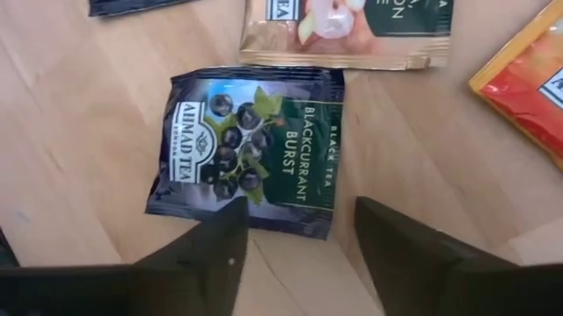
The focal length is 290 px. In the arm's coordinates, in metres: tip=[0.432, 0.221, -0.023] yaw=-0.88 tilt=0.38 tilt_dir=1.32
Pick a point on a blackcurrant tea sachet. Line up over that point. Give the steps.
Blackcurrant tea sachet: pixel (251, 146)
Where the gripper would land: (306, 208)
Offset right in the image ≈ -0.014 m
Offset up in the image ≈ 0.024 m
Image right, in the arm's axes = (cos(yaw), sin(yaw)) = (cos(-0.88), sin(-0.88)) = (0.637, -0.771)
Image up, in the arm's axes = (-sin(yaw), cos(yaw)) = (0.771, 0.637)
Move = offset right × image right + offset up × image up = -0.014 × (0.637, -0.771) + 0.024 × (0.771, 0.637) = (0.010, 0.026) m
New position = tip + move = (0.432, 0.221) + (0.010, 0.026) = (0.442, 0.247) m
Length of the move = √(0.010² + 0.026²) = 0.028 m
Lined up already (within 0.02 m)? 0.028 ≥ 0.02, so no
